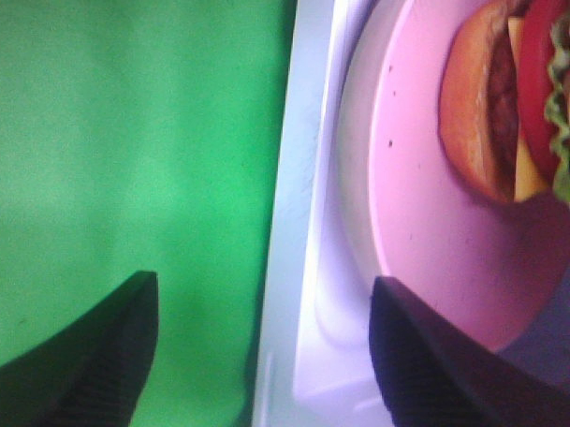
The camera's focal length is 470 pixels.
As the camera sees it, are both 'the gripper isn't left of the burger at <504, 129>' and 'the burger at <504, 129> isn't right of the gripper' true?
No.

Counting everything to the gripper's left as seen by the camera, is the burger at <504, 129> one of the things counted?
No.

